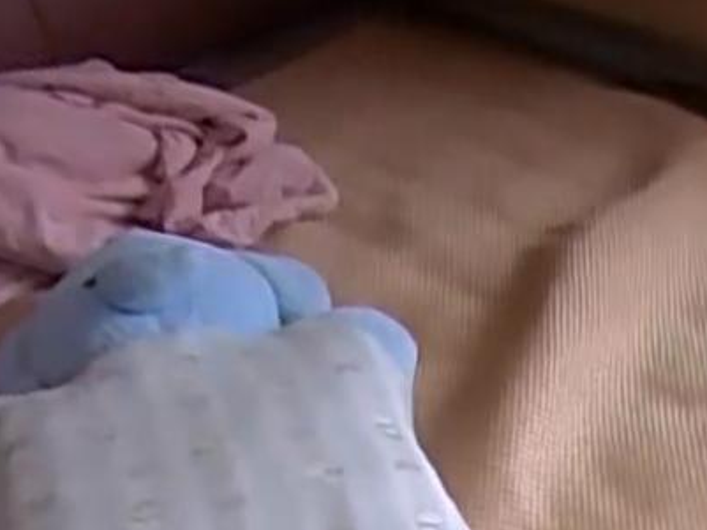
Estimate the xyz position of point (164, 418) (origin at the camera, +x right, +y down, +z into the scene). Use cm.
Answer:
(-14.4, 11.9, 103.1)

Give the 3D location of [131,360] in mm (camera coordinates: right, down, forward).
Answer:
(-178, 77, 1085)

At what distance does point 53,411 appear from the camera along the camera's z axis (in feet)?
3.46

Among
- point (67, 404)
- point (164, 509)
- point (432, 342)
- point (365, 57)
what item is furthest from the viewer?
point (365, 57)

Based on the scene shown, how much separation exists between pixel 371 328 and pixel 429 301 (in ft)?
0.67

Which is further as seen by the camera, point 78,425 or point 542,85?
point 542,85

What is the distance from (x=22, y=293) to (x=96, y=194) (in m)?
0.13

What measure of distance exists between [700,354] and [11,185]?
2.224 feet

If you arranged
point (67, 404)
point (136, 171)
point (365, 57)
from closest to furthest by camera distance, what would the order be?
1. point (67, 404)
2. point (136, 171)
3. point (365, 57)

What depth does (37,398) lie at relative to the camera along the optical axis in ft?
3.53

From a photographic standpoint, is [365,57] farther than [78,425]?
Yes

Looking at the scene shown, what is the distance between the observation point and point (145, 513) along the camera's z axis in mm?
955

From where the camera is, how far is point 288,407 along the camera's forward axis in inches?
41.00

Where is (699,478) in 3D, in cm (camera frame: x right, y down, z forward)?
(28.7, 17.7, 106.9)

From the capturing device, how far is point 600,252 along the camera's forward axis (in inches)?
48.47

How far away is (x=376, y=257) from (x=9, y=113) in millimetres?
394

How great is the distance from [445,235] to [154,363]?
38.7cm

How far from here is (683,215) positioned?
1297mm

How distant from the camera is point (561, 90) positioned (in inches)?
61.52

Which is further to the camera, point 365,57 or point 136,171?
point 365,57

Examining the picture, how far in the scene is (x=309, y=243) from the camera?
142.4 centimetres

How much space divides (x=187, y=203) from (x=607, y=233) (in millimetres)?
440

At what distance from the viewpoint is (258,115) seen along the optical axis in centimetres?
142.4
